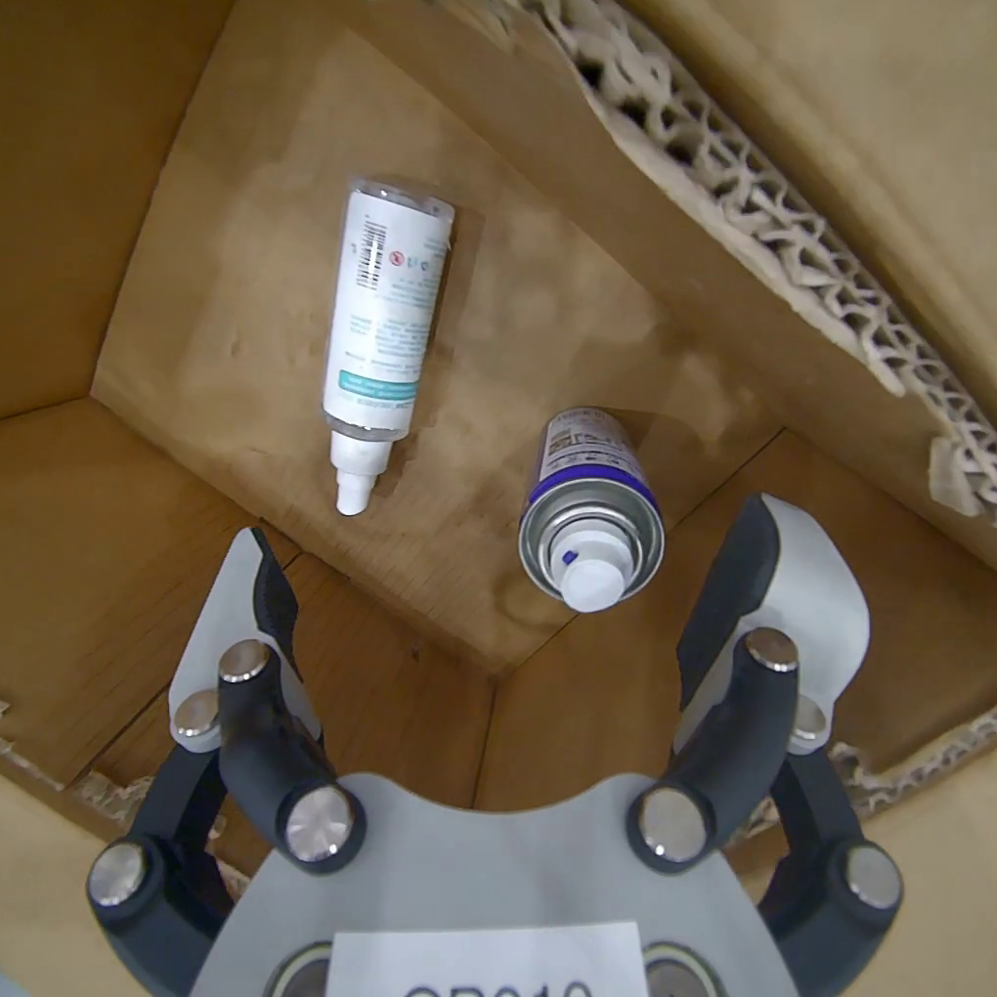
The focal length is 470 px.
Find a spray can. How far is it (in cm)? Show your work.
Location: (591, 525)
Opposite edges: (518, 539), (646, 482)
Apparent size = sqrt((646 - 518)^2 + (539 - 482)^2) = 140 px
True size ≈ 4.2 cm
Distance = focal length * true size / apparent size = 470 * 4.2 / 140 = 14.1 cm
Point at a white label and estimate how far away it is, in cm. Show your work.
Location: (565, 959)
Opposite edges: (330, 959), (642, 959)
Apparent size = 642 - 330 = 312 px
True size ≈ 3.2 cm
Distance = focal length * true size / apparent size = 470 * 3.2 / 312 = 4.8 cm
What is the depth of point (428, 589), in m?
0.270
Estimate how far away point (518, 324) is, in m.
0.209
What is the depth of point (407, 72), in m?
0.172
